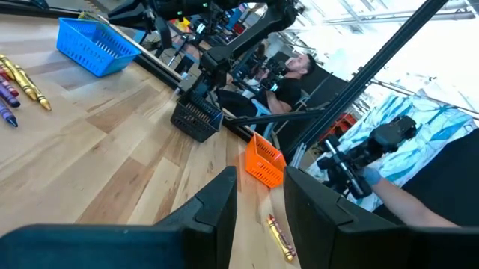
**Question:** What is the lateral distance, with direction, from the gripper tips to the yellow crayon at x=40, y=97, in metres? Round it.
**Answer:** Roughly 0.28 metres to the left.

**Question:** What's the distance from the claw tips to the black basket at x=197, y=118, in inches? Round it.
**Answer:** The black basket at x=197, y=118 is 17 inches away.

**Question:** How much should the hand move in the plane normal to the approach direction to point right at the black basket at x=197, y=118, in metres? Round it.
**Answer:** You'd move 0.11 metres to the left and 0.09 metres down.

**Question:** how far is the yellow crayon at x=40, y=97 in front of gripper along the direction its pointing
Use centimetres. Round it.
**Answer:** Roughly 23 centimetres.

